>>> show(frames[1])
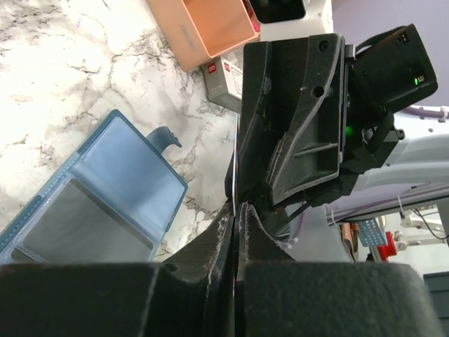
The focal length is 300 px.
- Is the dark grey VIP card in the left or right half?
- Left.
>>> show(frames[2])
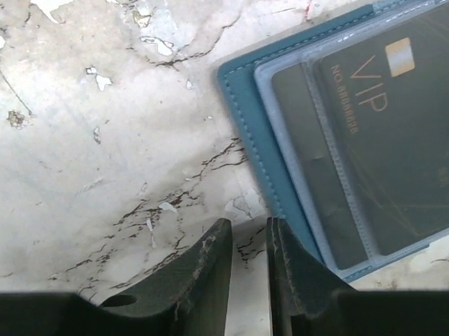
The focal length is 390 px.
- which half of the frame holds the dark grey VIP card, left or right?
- Right.
